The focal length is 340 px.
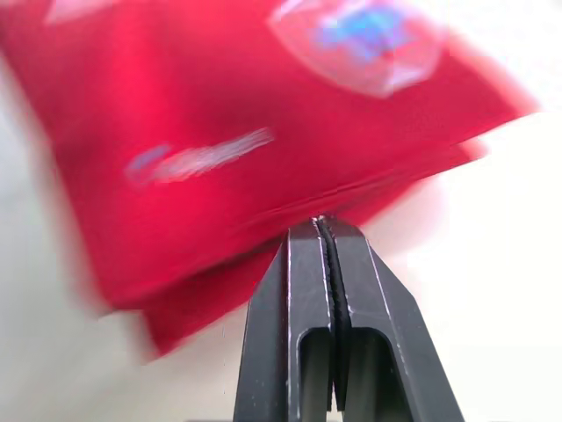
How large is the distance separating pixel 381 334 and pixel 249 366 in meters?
0.022

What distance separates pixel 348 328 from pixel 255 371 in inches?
0.67

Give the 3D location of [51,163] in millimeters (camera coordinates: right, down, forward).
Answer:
(-82, -16, 124)

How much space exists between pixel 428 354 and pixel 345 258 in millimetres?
23

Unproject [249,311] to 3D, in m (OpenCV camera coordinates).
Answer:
(-0.005, 0.018, 0.062)

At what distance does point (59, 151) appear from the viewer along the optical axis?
0.125 meters

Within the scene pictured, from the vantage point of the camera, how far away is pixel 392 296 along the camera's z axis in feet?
0.208

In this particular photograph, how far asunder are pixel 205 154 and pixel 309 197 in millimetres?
38

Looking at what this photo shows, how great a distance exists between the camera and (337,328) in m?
0.061

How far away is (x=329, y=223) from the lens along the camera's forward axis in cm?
8.2

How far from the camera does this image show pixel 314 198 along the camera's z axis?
100 mm

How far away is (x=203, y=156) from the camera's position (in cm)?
11.2

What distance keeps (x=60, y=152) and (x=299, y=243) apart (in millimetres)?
103

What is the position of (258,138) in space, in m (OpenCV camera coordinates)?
(-0.007, -0.023, 0.115)

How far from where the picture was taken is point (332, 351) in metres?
0.060

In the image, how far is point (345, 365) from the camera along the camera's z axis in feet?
0.200

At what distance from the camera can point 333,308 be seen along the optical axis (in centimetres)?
6.3
